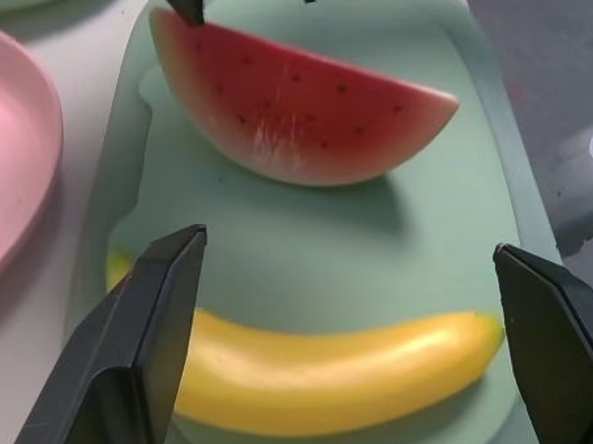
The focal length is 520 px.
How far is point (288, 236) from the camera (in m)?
0.246
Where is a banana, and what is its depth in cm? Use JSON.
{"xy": [253, 380], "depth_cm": 17.9}
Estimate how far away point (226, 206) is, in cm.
25.2
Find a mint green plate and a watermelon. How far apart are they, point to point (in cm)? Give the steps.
Mint green plate: pixel (390, 249), depth ~ 24.5 cm
Watermelon: pixel (297, 116), depth ~ 22.6 cm
Difference in the image plane ~ 7.3 cm
Depth difference = 24.5 - 22.6 = 1.9 cm
Distance = sqrt(difference in the image plane**2 + depth difference**2) = sqrt(7.3**2 + 1.9**2) = 7.5 cm
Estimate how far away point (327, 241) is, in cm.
24.6
